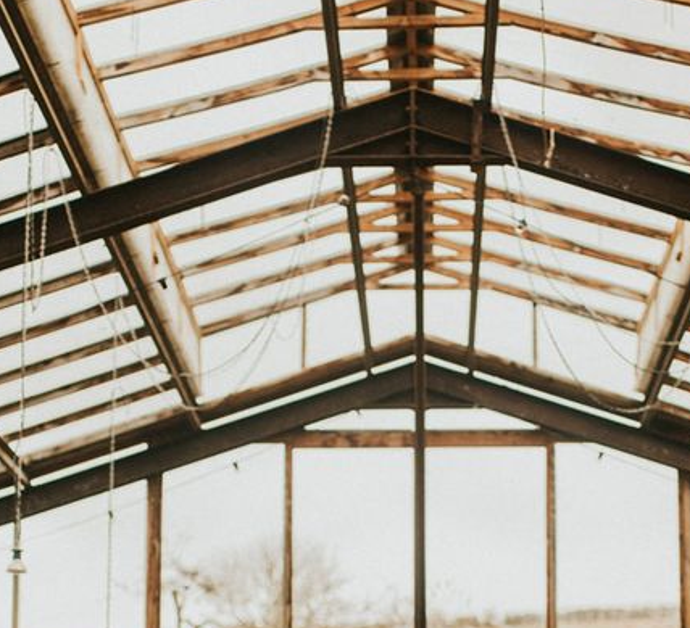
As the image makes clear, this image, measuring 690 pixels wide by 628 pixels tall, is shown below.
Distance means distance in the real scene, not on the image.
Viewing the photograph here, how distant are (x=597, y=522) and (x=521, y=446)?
2.66 feet

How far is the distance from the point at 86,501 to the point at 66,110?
4.79 metres

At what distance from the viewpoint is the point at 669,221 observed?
30.5ft

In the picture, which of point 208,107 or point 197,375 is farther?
point 197,375

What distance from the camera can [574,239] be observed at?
9.85 meters

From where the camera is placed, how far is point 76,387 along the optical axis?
34.4ft

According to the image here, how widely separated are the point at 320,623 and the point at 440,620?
35.8 inches

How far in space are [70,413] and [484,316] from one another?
3067mm

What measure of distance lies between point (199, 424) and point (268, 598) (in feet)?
4.63

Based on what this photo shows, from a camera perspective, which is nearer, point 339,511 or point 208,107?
point 208,107

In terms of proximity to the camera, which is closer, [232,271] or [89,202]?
[89,202]

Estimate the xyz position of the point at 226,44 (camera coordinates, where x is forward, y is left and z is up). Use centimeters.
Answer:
(784, 60, 136)

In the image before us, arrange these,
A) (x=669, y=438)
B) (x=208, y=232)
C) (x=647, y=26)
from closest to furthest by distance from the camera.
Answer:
(x=647, y=26) < (x=208, y=232) < (x=669, y=438)

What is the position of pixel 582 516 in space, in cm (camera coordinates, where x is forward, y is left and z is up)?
(1164, -181, -154)

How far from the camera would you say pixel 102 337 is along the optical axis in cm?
1002

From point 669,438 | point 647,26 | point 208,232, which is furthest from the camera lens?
point 669,438

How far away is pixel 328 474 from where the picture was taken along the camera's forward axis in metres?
11.8

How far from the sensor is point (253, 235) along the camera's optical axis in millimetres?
9749

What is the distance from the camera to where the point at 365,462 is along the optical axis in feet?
38.8

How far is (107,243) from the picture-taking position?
8.95 meters

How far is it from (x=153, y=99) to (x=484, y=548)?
16.4 ft

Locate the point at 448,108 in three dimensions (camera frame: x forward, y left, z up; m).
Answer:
(8.70, -0.59, 1.16)

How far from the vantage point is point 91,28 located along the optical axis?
7442mm
